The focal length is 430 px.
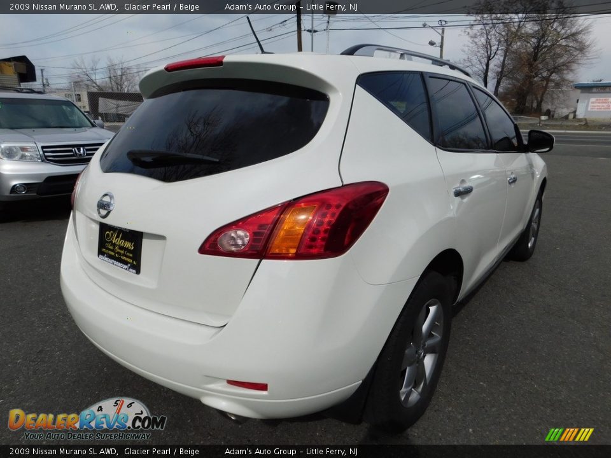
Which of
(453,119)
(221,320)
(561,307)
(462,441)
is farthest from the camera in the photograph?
(561,307)

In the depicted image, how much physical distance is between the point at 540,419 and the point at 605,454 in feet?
0.91

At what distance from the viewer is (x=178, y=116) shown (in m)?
1.95

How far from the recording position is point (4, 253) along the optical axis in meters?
4.51

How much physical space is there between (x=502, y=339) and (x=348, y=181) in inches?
76.0

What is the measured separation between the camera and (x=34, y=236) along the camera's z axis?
511 centimetres

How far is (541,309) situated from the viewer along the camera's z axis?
326 centimetres

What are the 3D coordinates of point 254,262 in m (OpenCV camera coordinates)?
(-0.17, 0.11, 1.46)

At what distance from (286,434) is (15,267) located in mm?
3447

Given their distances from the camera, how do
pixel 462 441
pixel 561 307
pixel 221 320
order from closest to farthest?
pixel 221 320 → pixel 462 441 → pixel 561 307

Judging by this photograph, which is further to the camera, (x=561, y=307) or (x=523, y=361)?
(x=561, y=307)

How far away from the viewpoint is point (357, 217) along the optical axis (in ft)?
4.95

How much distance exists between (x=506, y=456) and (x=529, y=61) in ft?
175

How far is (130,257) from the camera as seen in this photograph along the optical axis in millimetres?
1768

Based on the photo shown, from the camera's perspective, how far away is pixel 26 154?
18.0ft

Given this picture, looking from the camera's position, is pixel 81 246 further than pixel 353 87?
Yes

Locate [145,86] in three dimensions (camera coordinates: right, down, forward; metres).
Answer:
(-0.86, -0.77, 2.30)

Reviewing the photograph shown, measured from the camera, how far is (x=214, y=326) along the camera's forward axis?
5.03 ft

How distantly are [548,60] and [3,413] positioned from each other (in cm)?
5403

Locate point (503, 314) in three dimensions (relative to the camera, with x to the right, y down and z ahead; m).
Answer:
(1.47, 0.63, 3.15)

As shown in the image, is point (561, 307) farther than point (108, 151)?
Yes

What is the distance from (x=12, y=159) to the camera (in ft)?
17.7

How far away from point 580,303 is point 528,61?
51247mm
